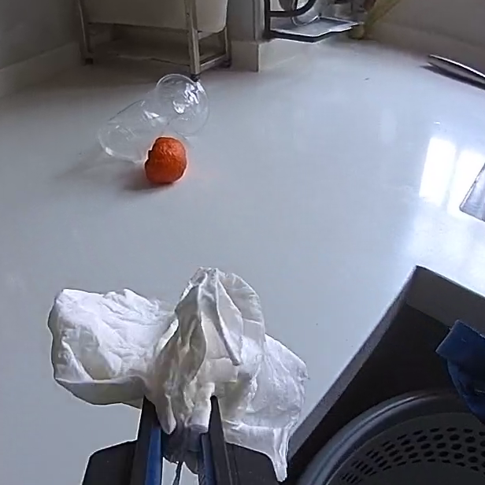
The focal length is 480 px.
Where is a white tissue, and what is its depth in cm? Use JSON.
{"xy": [120, 346], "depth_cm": 12.5}
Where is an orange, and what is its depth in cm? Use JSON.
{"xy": [168, 158], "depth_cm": 38.4}
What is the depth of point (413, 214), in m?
0.351
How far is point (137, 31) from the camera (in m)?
0.671
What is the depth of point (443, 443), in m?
0.336
